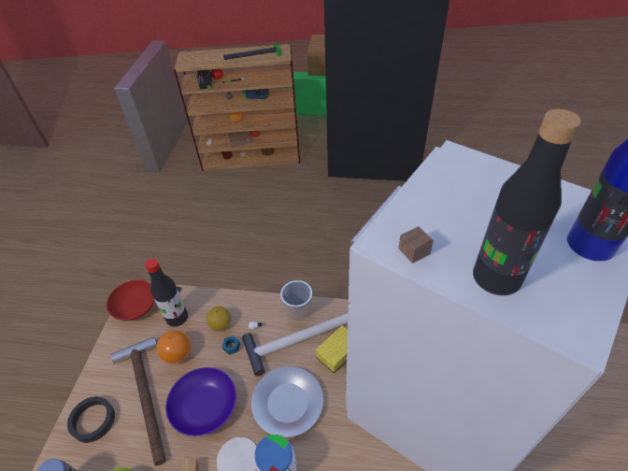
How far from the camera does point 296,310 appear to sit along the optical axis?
3.853 feet

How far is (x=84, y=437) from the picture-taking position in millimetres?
1017

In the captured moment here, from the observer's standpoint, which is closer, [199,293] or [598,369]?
[598,369]

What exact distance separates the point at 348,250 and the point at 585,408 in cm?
145.3

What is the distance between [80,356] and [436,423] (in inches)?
69.70

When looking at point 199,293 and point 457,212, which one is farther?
point 199,293

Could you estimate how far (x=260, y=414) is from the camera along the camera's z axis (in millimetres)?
1048

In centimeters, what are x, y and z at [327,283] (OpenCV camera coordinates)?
(6.6, 23.5, 225.7)

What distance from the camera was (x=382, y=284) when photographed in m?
0.63

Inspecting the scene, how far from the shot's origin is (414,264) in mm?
602

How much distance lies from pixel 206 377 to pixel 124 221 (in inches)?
68.99

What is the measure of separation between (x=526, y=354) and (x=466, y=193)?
249mm

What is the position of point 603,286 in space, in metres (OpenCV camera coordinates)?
(0.354, 0.063, 0.567)

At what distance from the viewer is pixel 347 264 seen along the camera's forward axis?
2.33 metres

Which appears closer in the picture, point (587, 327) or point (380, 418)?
point (587, 327)

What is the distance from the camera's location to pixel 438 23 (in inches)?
80.69

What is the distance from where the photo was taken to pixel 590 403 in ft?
3.44
